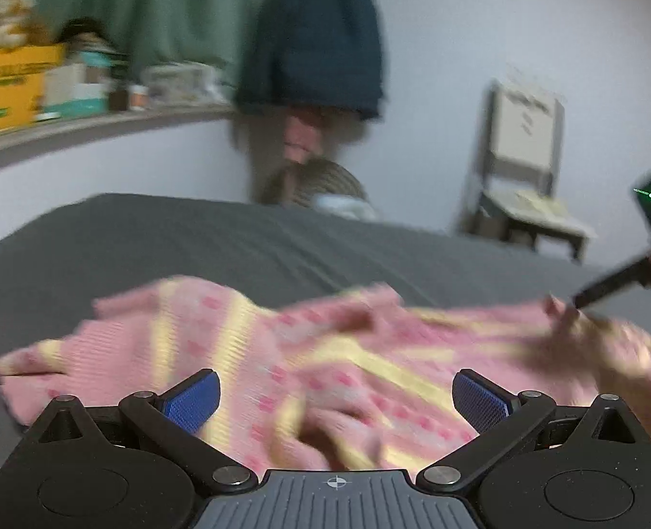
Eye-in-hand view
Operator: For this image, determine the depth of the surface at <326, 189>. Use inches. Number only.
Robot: 61.0
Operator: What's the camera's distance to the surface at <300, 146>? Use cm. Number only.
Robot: 124.7
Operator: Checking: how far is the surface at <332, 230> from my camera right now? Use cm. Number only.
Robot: 46.9
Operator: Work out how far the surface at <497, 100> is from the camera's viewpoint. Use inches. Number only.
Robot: 52.5
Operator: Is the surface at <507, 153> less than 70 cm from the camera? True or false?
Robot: false
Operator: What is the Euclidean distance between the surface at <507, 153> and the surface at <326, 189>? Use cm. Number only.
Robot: 82.4
